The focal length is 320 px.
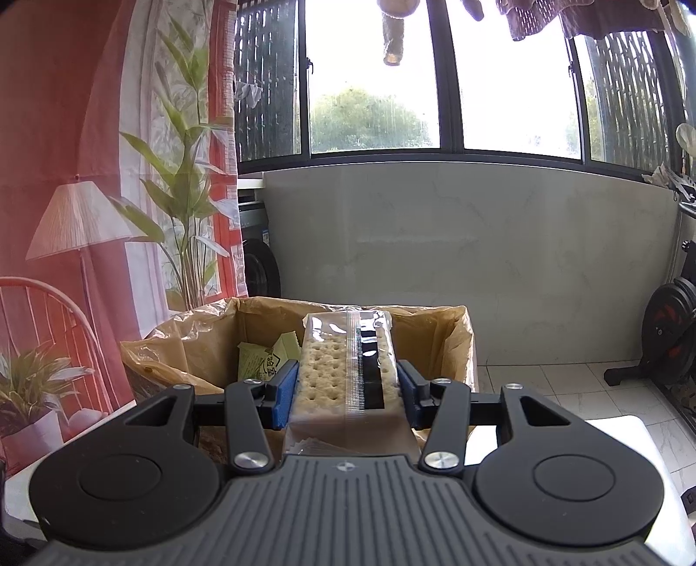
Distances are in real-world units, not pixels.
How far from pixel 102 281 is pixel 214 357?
0.33 metres

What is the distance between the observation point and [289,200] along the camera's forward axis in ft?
4.94

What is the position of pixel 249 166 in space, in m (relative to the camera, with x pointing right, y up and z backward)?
(-0.510, 0.639, -1.585)

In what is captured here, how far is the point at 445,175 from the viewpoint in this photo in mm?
1305

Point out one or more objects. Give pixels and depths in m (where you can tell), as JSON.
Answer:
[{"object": "cracker pack", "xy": [348, 370], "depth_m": 0.123}, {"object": "green packet", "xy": [266, 357]}, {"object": "open box", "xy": [452, 335]}]

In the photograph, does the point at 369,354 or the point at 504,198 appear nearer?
the point at 369,354

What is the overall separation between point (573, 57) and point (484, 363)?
170.3cm

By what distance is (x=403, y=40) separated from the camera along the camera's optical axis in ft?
3.11

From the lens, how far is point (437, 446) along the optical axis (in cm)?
6.2

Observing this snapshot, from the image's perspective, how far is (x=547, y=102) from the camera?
119.1 centimetres

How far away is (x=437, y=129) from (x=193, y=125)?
1145 mm

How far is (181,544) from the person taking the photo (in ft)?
0.11

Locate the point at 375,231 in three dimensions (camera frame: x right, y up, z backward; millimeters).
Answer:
(130, 253, -1453)

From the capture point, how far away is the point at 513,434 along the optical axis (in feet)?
0.20

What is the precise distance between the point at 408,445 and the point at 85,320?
601mm

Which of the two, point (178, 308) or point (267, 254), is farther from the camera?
point (267, 254)

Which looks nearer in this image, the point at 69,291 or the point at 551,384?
the point at 69,291

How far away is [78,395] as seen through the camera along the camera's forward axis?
16.57 inches
